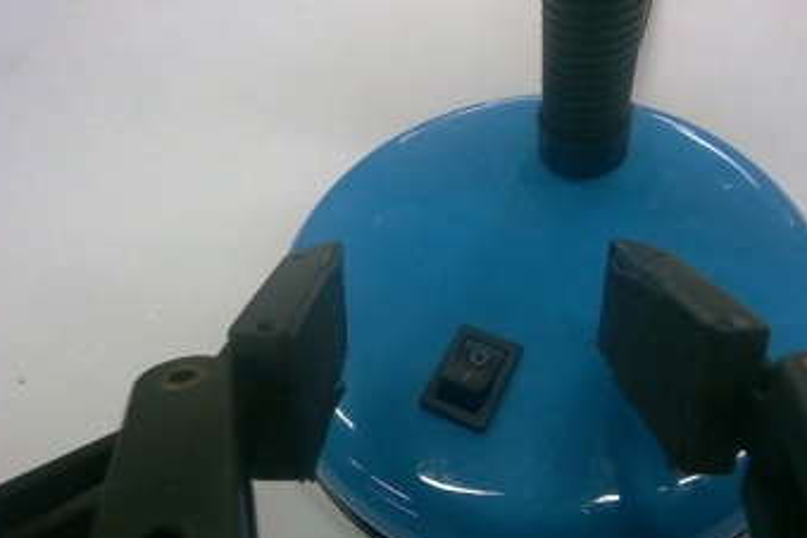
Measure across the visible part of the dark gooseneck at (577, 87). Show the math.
Real span ≈ 2.1 cm
Endpoints: (544, 86), (632, 90)
Span in pixels = √((632 - 544)² + (90 - 86)²) = 88 px
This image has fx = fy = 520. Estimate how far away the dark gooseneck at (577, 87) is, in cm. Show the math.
Distance = focal length · real span / span in pixels = 520 · 2.1 / 88 = 12.4 cm
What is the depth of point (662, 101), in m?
0.188
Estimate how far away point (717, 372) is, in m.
0.071
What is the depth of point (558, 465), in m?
0.101
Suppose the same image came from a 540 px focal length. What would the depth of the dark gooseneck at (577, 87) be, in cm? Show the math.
Distance = focal length · real span / span in pixels = 540 · 2.1 / 88 = 12.9 cm
